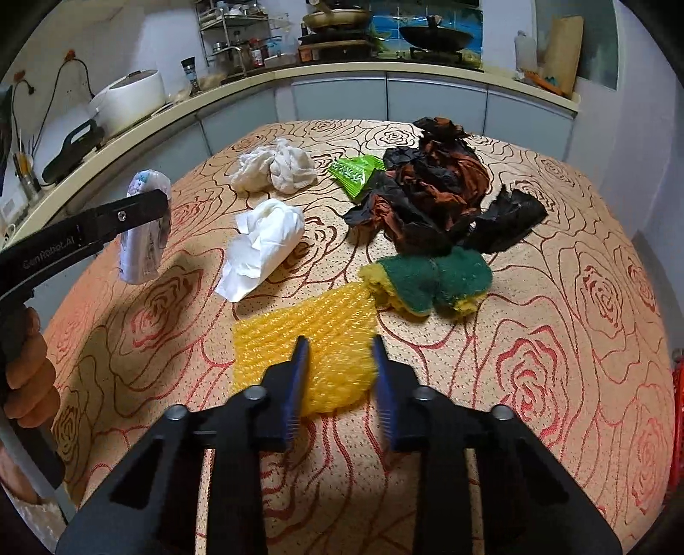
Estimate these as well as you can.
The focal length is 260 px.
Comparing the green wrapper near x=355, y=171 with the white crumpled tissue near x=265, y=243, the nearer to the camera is the white crumpled tissue.
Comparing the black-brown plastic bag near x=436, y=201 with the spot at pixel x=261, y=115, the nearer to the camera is the black-brown plastic bag near x=436, y=201.
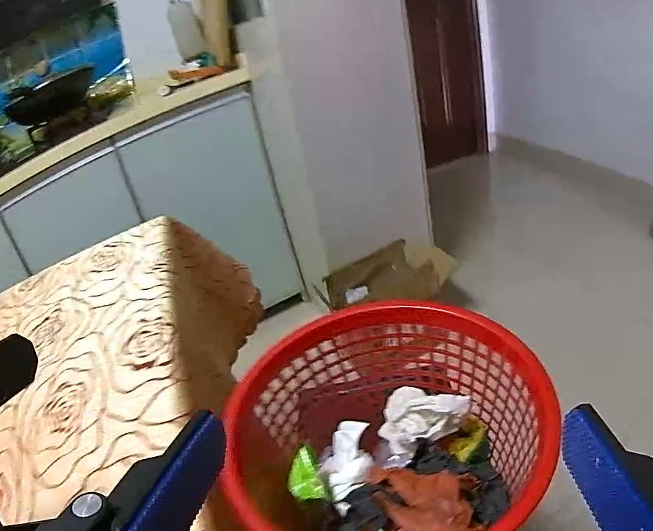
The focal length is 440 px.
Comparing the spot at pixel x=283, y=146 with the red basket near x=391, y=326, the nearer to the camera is the red basket near x=391, y=326.
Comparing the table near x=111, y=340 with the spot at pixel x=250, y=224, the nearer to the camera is the table near x=111, y=340.
